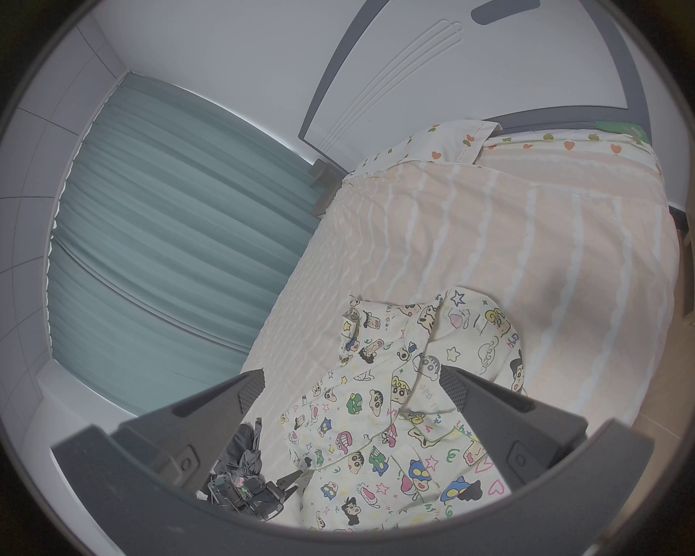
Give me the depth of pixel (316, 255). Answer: It's 100.8 cm away.
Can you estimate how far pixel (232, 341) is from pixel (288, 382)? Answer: Best guess: 118.3 cm.
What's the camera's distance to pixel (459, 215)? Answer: Close to 31.5 cm.
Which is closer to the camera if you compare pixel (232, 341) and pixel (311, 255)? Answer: It looks like pixel (311, 255) is nearer.
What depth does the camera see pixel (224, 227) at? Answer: I'd say 127.4 cm.
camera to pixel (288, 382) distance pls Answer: The camera is 62.3 cm from pixel (288, 382).
